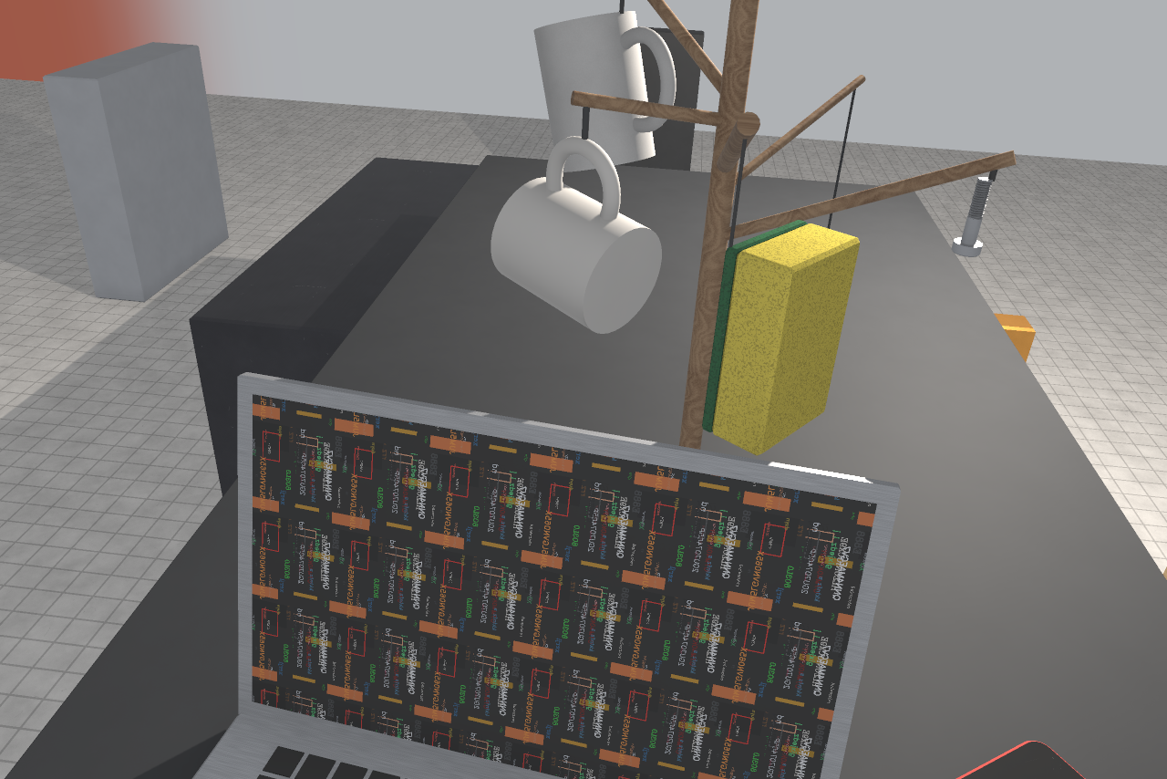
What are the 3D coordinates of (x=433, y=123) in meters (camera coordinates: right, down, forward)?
(-0.713, -1.263, 4.324)

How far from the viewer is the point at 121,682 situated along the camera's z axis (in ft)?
1.825

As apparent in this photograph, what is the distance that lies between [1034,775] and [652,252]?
37.1 cm

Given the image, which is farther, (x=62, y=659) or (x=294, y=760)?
(x=62, y=659)

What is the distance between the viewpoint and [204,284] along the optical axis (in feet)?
8.618

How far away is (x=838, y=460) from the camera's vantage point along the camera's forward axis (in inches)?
31.68

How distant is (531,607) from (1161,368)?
99.42 inches

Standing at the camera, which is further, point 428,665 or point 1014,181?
point 1014,181

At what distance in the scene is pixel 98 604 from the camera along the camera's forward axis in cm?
150.9

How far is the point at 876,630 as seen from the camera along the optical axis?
2.047 feet

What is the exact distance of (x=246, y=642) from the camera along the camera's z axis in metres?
0.513

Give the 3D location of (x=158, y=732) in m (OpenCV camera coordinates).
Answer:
(-0.246, 0.198, 0.527)

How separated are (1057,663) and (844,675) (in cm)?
25.6

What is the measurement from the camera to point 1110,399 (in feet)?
7.470

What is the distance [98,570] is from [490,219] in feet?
3.095

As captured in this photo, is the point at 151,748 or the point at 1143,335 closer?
the point at 151,748

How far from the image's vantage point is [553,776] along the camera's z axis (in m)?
0.490
